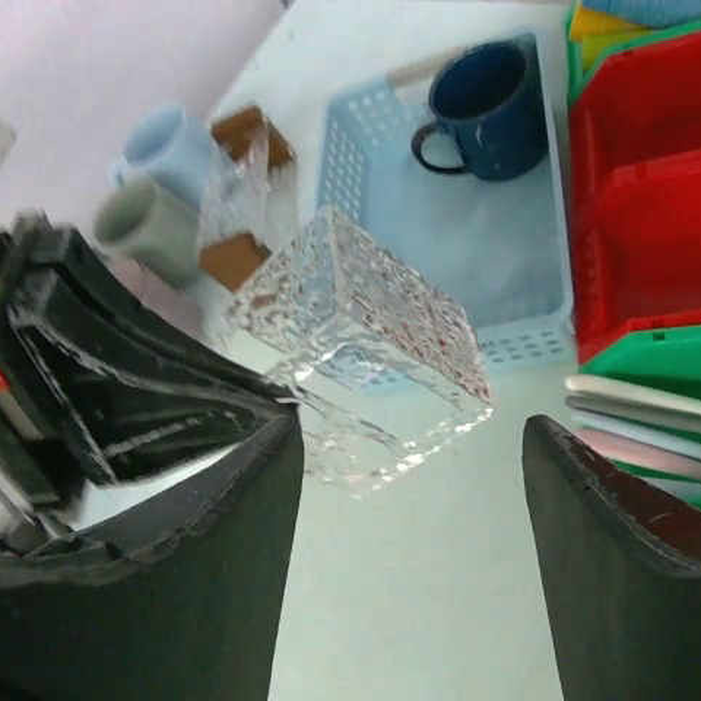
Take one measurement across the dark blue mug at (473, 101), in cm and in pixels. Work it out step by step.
Actual size: about 10.8 cm
Edge pixels: (467, 52), (484, 178)
Size in the image = sqrt((484 - 467)^2 + (178 - 52)^2) = 127 px
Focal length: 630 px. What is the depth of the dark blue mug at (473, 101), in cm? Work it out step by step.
Depth = focal length * actual size / size in the image = 630 * 10.8 / 127 = 53.6 cm
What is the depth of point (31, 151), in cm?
71.6
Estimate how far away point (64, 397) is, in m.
0.222
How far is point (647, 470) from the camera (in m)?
0.377
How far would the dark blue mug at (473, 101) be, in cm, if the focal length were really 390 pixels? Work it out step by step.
Depth = focal length * actual size / size in the image = 390 * 10.8 / 127 = 33.2 cm
